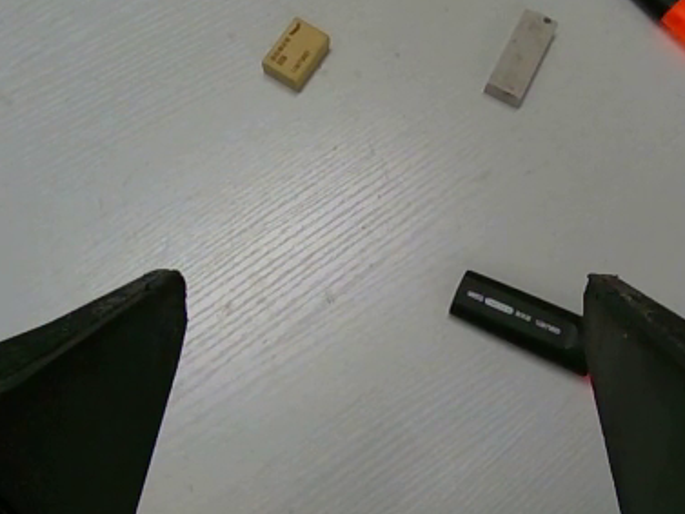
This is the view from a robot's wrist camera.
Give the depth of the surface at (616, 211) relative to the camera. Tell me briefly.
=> Roughly 36.9 centimeters from the viewpoint.
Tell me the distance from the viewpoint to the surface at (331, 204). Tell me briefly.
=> 36.5 centimeters from the camera.
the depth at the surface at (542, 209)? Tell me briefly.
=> 36.8 centimeters, roughly.
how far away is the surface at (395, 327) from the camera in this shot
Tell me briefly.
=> About 35.2 centimeters from the camera.
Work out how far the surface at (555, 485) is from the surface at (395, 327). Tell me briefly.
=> Somewhere around 10.6 centimeters.
